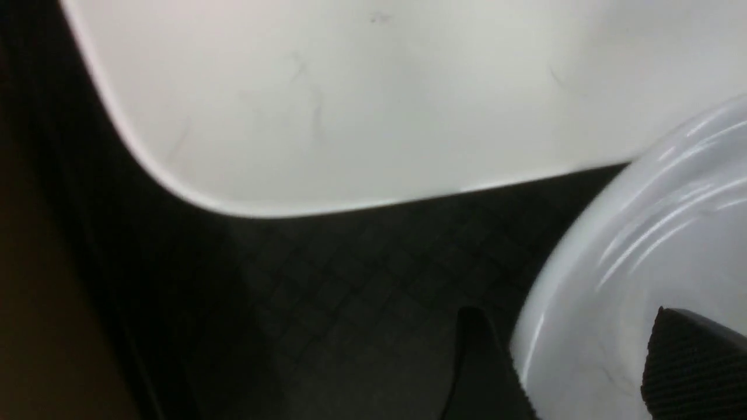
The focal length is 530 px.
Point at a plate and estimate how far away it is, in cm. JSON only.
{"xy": [379, 98], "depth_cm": 13.4}
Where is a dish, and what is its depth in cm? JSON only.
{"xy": [642, 234], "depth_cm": 13.3}
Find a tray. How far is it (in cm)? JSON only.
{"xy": [351, 292], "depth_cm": 16.2}
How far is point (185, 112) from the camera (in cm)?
13.7
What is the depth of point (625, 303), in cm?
13.8
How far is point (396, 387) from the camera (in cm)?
17.5
